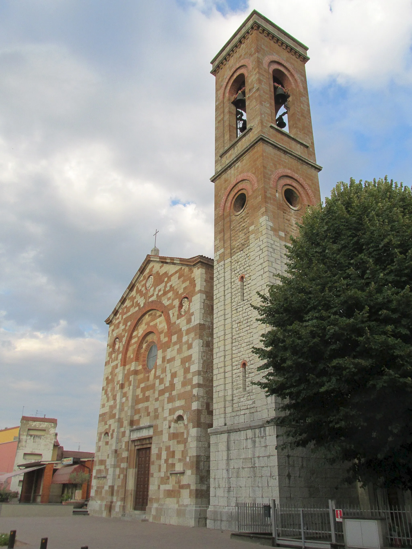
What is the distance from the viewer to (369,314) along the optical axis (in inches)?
419

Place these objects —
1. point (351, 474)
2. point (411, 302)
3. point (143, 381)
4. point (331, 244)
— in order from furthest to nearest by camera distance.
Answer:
point (143, 381), point (351, 474), point (331, 244), point (411, 302)

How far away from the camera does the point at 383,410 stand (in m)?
10.0

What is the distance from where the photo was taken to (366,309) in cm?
1010

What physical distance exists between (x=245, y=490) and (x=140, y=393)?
899 centimetres

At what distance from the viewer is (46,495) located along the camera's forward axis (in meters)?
35.0

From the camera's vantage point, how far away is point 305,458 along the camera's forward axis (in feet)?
44.4

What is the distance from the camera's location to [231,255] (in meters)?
18.0

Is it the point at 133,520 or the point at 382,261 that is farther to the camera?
the point at 133,520

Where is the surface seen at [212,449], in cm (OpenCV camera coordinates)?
(24, 608, 1543)

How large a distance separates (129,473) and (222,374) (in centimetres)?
798

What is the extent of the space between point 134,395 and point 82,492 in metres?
17.2

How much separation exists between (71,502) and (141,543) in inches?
915

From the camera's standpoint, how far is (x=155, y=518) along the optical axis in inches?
678

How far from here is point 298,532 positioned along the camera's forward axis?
11.7 metres

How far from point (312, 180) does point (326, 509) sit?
1339cm

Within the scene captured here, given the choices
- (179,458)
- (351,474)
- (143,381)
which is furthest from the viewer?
(143,381)

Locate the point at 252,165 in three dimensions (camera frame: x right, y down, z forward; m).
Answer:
(1.92, -4.54, 18.50)

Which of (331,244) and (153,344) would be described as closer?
(331,244)

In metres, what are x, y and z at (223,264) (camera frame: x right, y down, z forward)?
(0.71, -0.43, 18.19)

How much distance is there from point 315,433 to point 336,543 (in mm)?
2370

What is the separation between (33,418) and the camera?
45188mm

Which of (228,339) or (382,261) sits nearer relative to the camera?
(382,261)
